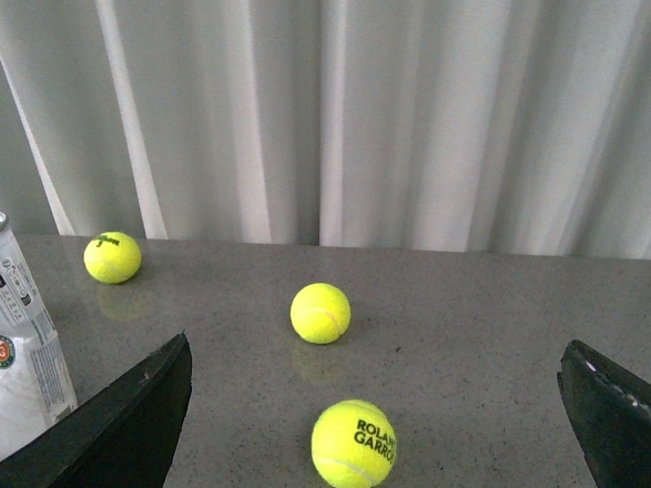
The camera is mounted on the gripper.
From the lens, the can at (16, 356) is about 0.307 meters away.
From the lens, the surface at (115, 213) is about 0.737 meters away.
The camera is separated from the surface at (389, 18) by 0.554 meters.
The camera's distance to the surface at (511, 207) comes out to 0.711 meters.
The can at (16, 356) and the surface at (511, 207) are 0.671 meters apart.
